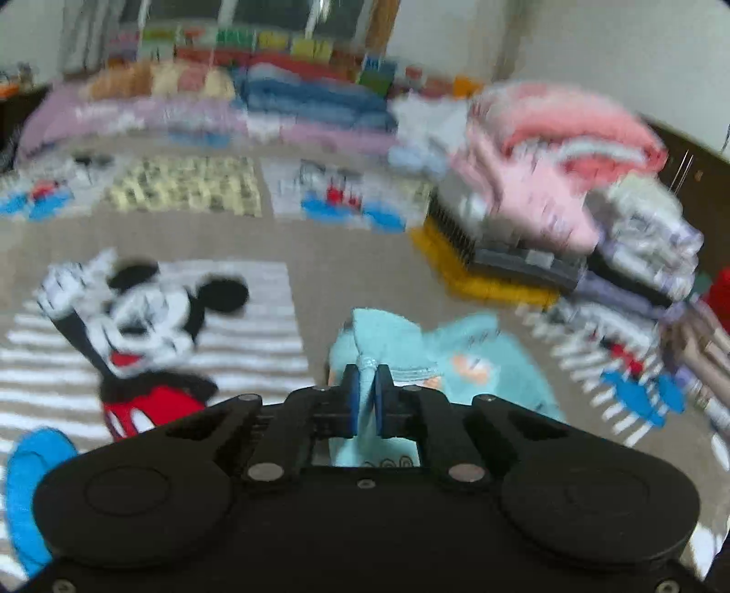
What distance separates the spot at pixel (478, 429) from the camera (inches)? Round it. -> Around 3 inches.
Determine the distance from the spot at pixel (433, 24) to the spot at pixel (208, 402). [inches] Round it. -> Straight line: 72 inches.
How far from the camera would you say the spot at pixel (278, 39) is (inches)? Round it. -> Approximately 44 inches.
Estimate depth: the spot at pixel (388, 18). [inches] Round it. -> Roughly 48 inches.
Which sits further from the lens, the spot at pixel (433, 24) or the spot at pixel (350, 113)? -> the spot at pixel (433, 24)
